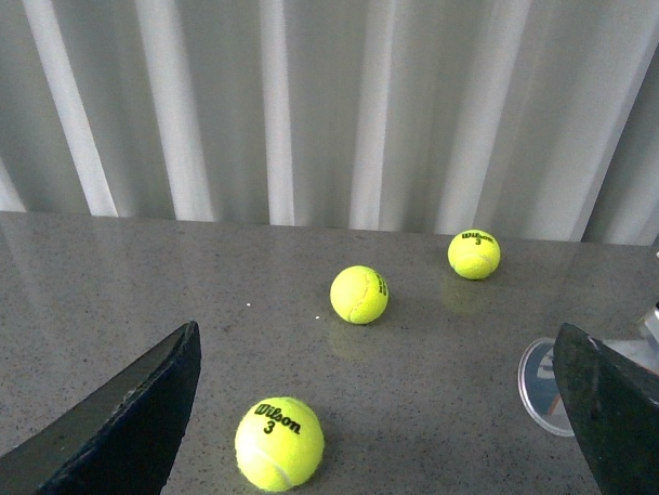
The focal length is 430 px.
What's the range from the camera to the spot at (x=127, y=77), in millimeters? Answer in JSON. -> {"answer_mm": 620}
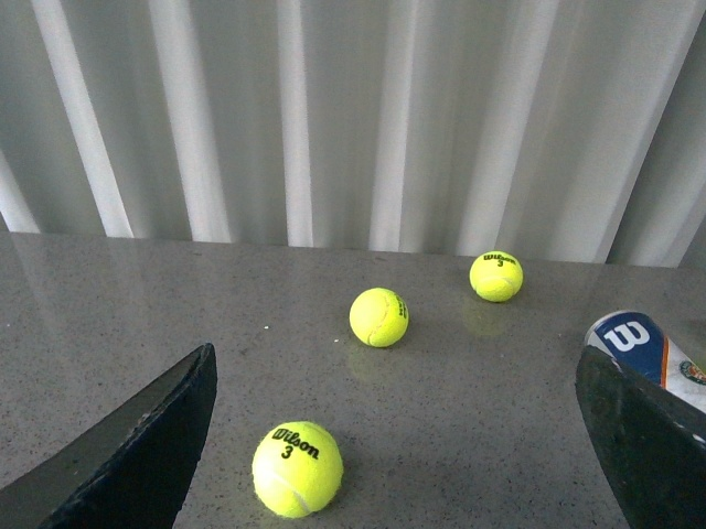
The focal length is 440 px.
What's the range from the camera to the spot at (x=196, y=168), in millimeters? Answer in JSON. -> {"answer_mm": 639}
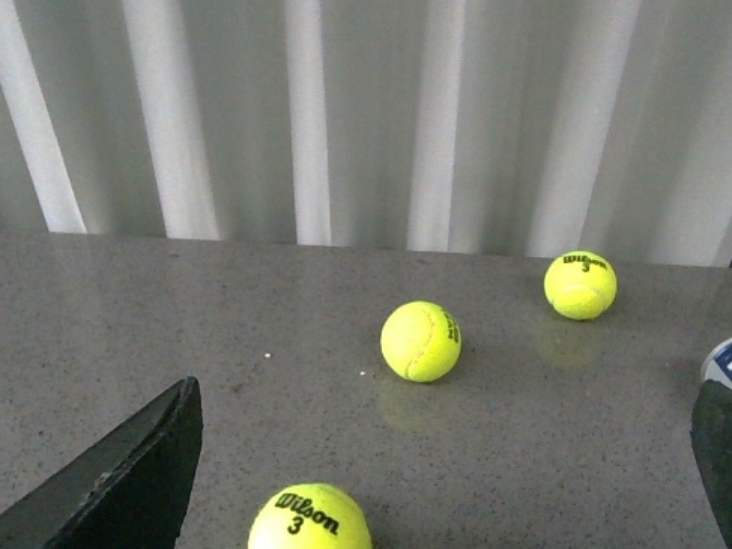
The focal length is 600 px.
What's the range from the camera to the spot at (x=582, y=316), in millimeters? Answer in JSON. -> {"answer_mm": 586}
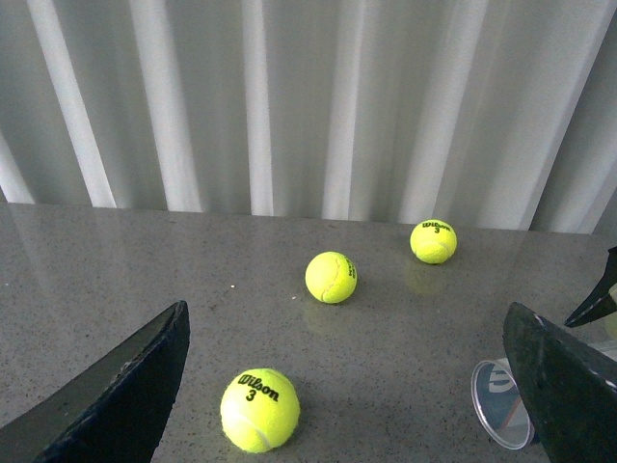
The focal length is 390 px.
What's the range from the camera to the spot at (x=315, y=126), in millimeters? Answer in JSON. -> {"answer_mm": 635}
